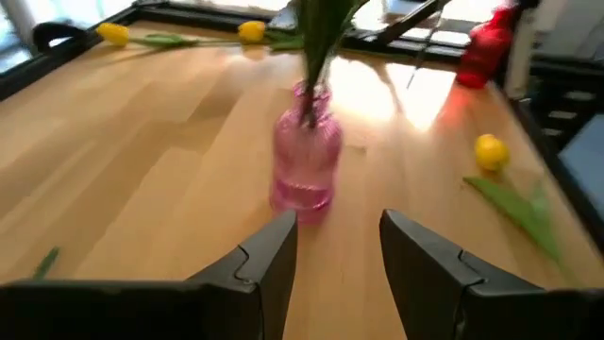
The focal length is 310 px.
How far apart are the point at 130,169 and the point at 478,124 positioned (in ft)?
1.56

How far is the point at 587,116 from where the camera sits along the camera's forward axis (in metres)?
0.64

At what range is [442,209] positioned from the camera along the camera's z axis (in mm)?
330

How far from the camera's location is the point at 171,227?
28.6cm

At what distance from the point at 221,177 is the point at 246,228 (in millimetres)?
76

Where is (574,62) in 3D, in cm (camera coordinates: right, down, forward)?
(53.6, -22.2, 60.4)

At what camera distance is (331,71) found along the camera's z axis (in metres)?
0.55

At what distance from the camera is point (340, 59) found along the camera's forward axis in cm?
58.4

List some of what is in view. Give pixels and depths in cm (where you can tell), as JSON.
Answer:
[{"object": "pink ribbed glass vase", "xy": [306, 170]}, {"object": "red bottle", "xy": [486, 47], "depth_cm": 51.3}]

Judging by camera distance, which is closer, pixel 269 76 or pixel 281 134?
pixel 281 134

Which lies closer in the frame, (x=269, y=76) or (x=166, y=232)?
(x=166, y=232)

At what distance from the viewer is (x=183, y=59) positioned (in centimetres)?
53.3

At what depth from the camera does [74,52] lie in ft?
1.66

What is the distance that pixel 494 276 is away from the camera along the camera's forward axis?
6.4 centimetres

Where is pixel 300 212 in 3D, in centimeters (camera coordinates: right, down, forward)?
(-0.4, 3.6, 29.2)

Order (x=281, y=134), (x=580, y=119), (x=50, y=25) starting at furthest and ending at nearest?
1. (x=580, y=119)
2. (x=50, y=25)
3. (x=281, y=134)

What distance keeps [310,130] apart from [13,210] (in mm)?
288

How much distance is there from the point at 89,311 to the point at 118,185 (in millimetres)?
327
